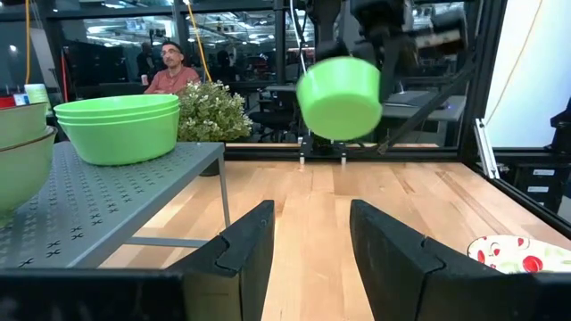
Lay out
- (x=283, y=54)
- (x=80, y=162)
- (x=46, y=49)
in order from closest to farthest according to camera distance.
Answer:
1. (x=80, y=162)
2. (x=283, y=54)
3. (x=46, y=49)

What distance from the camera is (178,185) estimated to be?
0.26m

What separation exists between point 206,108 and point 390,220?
57.3cm

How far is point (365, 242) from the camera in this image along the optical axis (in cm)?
8.9

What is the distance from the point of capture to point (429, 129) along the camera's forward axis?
0.84 m

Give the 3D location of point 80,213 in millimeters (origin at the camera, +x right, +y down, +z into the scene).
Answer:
(-145, 35, 201)

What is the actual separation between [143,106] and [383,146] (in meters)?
0.61

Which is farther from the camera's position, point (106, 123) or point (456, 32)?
point (456, 32)

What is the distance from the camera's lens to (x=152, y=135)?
0.973 feet

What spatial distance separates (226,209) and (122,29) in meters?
3.41

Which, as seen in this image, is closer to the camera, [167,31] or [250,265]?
[250,265]

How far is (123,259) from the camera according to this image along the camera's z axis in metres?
0.39

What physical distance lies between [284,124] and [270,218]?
5.408 ft

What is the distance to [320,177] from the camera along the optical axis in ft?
2.17

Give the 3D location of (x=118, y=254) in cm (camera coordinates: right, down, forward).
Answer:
(-23.9, 12.7, 40.3)

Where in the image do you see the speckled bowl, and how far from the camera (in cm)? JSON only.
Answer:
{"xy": [522, 254], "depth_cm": 31.0}

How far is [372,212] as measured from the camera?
0.302 ft

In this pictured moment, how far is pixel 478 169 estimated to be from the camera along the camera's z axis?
0.67m
